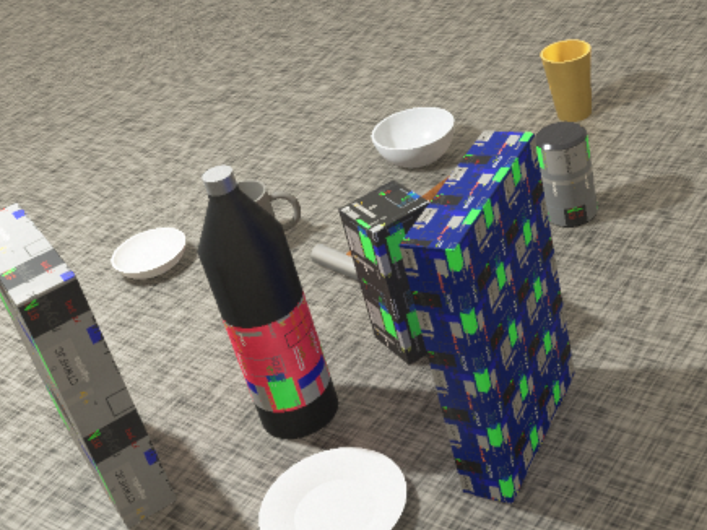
far object the cup near (x=569, y=78) vs the box near (x=72, y=361) = The cup.
the bowl near (x=150, y=252) depth estimate = 160.5 centimetres.
the spot at (x=387, y=158) behind the bottle near (x=264, y=311) (depth) = 48.6 centimetres.
the bowl near (x=150, y=252) / the box near (x=72, y=361) distance = 55.3 centimetres.
depth order the spot at (x=381, y=517) vs the spot at (x=72, y=204) - farther = The spot at (x=72, y=204).
the spot at (x=551, y=337) depth estimate = 112.6 centimetres.
camera depth of the spot at (x=47, y=293) = 102.3 centimetres.
the spot at (x=314, y=490) depth (from camera) = 114.9 centimetres.
